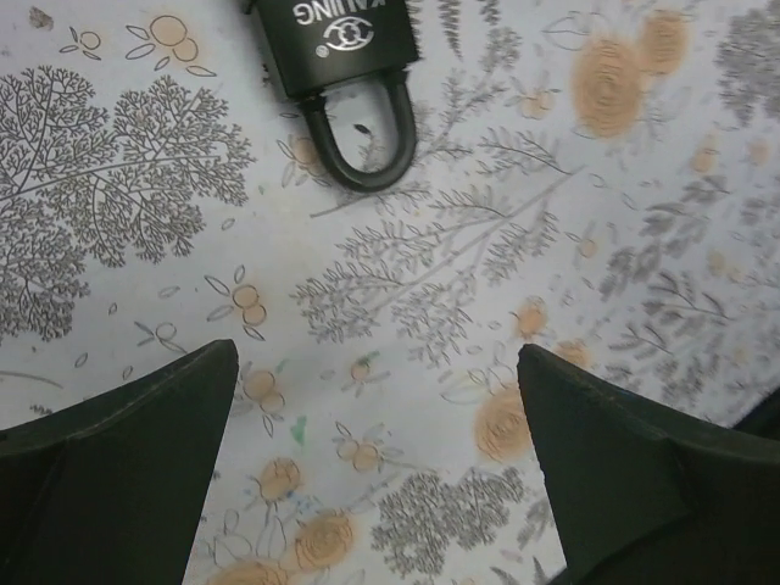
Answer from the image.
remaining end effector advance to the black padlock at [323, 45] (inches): 3.2
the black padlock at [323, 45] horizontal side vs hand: left
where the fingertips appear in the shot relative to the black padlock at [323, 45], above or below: below
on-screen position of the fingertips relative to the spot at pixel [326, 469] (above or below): above
